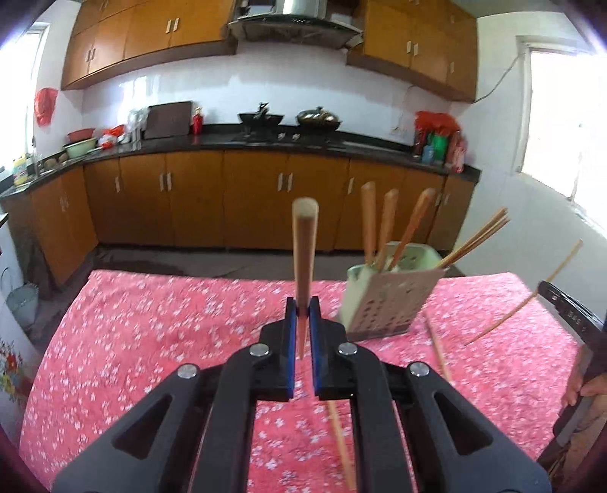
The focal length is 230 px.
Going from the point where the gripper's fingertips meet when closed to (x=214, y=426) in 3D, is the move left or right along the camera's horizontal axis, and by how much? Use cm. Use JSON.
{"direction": "left", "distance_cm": 2.0}

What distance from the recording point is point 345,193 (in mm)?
1480

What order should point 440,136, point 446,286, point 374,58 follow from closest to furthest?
1. point 446,286
2. point 374,58
3. point 440,136

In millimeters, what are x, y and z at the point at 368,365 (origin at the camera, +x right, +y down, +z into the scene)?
(20, 36, 63)

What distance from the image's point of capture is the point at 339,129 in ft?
5.842

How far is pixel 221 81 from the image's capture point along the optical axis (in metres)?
1.446

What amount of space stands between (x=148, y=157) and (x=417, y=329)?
1.596 m

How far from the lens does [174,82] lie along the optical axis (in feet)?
4.489

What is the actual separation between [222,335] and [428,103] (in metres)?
2.435

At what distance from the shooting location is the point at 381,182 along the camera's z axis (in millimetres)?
1466

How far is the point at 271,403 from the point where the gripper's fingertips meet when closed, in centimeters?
19.6

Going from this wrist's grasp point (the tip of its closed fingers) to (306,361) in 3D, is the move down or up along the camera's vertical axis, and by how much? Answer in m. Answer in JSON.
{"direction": "down", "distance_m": 0.127}

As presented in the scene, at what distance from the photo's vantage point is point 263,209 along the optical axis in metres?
1.470

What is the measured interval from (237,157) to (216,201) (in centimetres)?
32.0

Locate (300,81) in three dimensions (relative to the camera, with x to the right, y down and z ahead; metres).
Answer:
(-0.017, -1.337, 1.531)

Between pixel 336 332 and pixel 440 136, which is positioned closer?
pixel 336 332

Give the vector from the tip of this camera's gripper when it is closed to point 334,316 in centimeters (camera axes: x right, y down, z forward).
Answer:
(5.6, 8.3, 25.6)

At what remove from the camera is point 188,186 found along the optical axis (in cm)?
131.2

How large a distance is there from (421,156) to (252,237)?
1.604 m

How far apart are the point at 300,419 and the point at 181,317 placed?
243mm

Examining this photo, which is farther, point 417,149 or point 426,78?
point 417,149

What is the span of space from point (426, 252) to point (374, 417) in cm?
33.5

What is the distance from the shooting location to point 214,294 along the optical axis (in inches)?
15.45

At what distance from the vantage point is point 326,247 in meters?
1.694

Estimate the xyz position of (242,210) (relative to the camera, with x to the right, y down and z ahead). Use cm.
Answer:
(-38.6, -23.8, 145.5)

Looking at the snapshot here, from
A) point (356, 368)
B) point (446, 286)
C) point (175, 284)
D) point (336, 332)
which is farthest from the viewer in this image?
point (446, 286)
